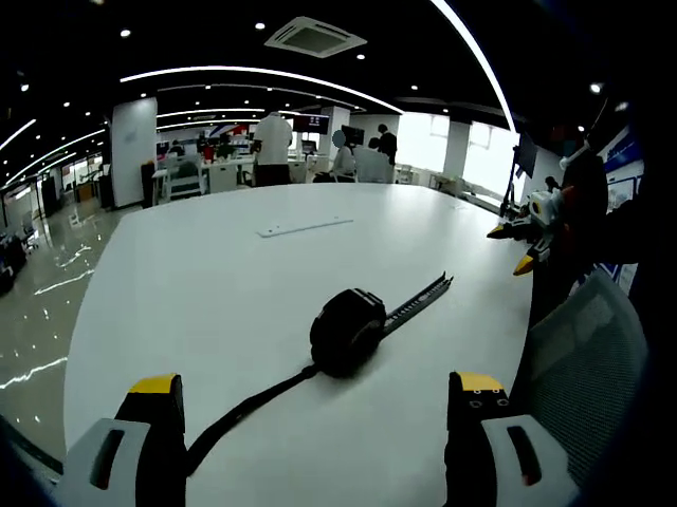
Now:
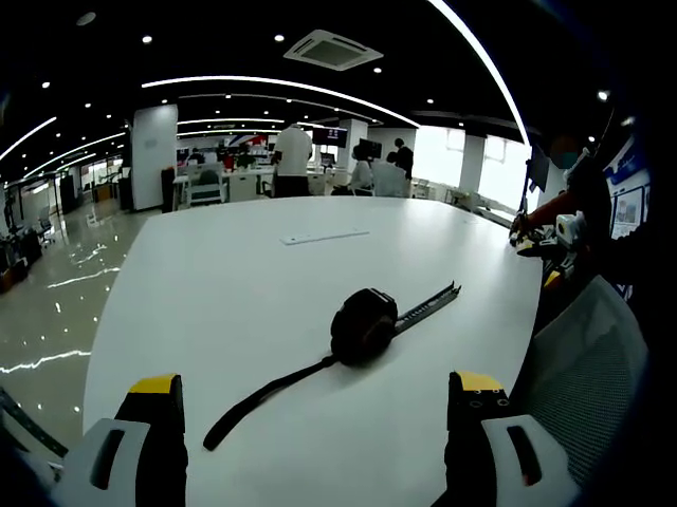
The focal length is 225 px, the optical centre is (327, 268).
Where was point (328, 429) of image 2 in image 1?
[314, 447]
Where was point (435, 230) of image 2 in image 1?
[420, 217]
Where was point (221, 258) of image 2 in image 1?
[196, 255]
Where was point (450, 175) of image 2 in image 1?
[433, 161]
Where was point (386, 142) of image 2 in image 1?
[369, 128]
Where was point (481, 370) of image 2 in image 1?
[479, 369]
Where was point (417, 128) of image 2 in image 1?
[400, 114]
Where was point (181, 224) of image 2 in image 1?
[158, 219]
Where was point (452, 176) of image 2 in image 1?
[436, 162]
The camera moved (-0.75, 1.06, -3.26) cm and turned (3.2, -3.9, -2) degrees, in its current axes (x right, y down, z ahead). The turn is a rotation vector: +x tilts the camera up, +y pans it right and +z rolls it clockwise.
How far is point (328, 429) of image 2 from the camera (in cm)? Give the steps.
Same point in image 1: (314, 447)
Lens distortion: too large to triangulate
Estimated depth ≈ 17.6 cm
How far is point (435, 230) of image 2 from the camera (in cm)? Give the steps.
Same point in image 1: (420, 217)
Lens distortion: too large to triangulate
Estimated depth ≈ 83.7 cm
